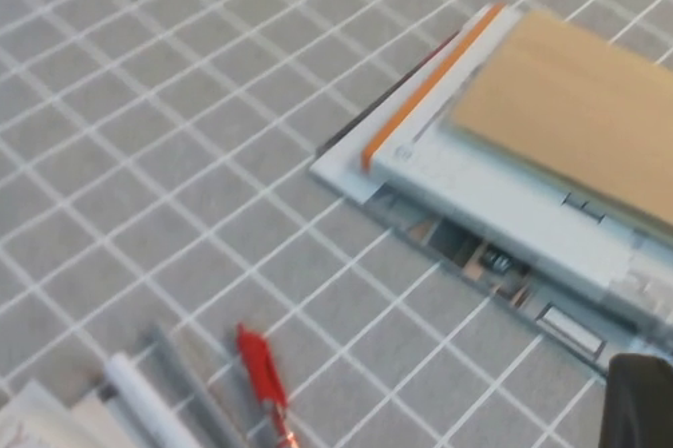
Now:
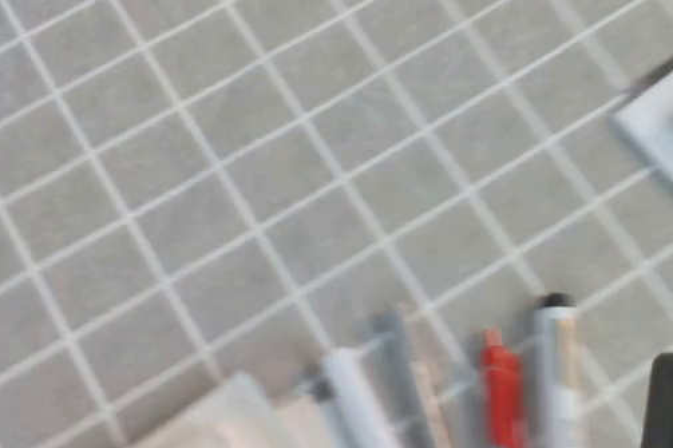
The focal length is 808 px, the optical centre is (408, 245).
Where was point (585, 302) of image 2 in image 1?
[312, 293]
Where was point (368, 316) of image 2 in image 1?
[136, 333]
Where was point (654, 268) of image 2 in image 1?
[358, 261]
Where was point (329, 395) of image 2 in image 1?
[114, 393]
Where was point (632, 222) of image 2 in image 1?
[340, 229]
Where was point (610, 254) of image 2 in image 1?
[327, 254]
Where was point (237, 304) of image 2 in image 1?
[22, 341]
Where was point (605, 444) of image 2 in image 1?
[341, 388]
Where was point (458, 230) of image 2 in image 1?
[206, 256]
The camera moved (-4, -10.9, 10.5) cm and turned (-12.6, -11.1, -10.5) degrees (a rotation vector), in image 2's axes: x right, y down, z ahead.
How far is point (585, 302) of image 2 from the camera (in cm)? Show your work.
Match in image 1: (312, 293)
Lens distortion: small
With the camera's turn undone = (312, 293) rotated by (12.6, 11.1, 10.5) degrees = (478, 111)
Parallax in y = 111 - 302 = -191 px
Pixels from centre = 111 - 245 = -134 px
Depth = (focal length * move down - pixels from centre * move ahead) / parallax = (808 * (-10.9) - (-134) * 10.5) / (-191) = (-8807.2 - (-1407)) / (-191) = -7400.2 / (-191) = 38.7 cm
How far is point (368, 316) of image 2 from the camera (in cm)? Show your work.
Match in image 1: (136, 333)
Lens distortion: small
With the camera's turn undone = (136, 333) rotated by (12.6, 11.1, 10.5) degrees = (305, 120)
Parallax in y = 120 - 316 = -196 px
Pixels from centre = 120 - 245 = -125 px
Depth = (focal length * move down - pixels from centre * move ahead) / parallax = (808 * (-10.9) - (-125) * 10.5) / (-196) = (-8807.2 - (-1312.5)) / (-196) = -7494.7 / (-196) = 38.2 cm
